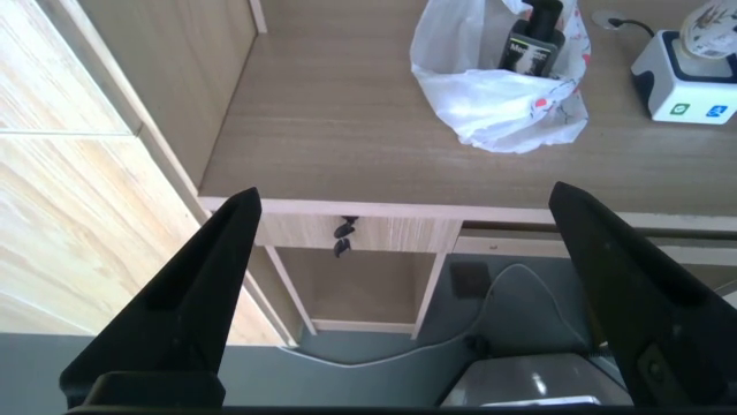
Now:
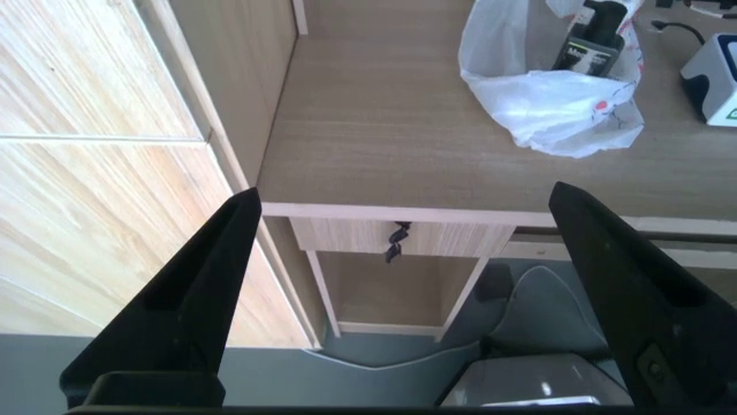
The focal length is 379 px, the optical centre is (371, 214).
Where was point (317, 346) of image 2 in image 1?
[292, 343]
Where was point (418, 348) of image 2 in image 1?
[394, 346]
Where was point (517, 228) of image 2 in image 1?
[464, 223]
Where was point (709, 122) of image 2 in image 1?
[654, 118]
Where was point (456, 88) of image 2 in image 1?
[408, 83]
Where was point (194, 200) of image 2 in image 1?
[136, 194]
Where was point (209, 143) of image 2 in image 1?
[138, 137]
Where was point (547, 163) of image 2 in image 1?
[491, 158]
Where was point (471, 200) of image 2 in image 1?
[413, 194]
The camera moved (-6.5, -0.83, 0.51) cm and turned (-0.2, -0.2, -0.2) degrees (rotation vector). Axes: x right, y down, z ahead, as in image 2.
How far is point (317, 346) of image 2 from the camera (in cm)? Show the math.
Same point in image 1: (292, 343)
Lens distortion: small
Without the rotation = (292, 343) rotated by (0.2, 0.2, 0.2) degrees = (293, 341)
Disparity in x = 293 - 317 = -24 px
Pixels from centre = 293 - 371 = -78 px
Depth = (focal length · move right - pixels from centre · move ahead) / disparity = (379 · (-6.5) - (-78) · 0.51) / (-24) = (-2463.5 - (-39.78)) / (-24) = -2423.72 / (-24) = 101.0 cm
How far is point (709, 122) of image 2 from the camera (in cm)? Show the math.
Same point in image 1: (654, 118)
Lens distortion: small
Without the rotation = (654, 118) rotated by (0.2, 0.2, 0.2) degrees = (657, 117)
Disparity in x = 657 - 709 = -52 px
Pixels from centre = 657 - 371 = 286 px
Depth = (focal length · move right - pixels from centre · move ahead) / disparity = (379 · (-6.5) - 286 · 0.51) / (-52) = (-2463.5 - 145.86) / (-52) = -2609.36 / (-52) = 50.2 cm
